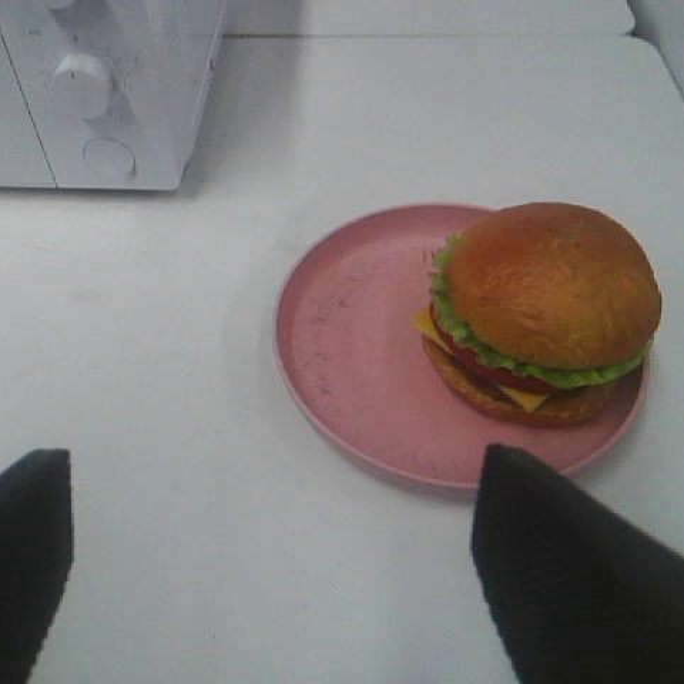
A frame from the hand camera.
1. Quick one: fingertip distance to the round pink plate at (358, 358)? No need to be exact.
0.32 m.
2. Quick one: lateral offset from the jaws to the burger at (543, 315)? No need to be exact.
I'd say 0.14 m right.
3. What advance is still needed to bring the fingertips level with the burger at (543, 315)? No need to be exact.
Around 0.22 m forward.
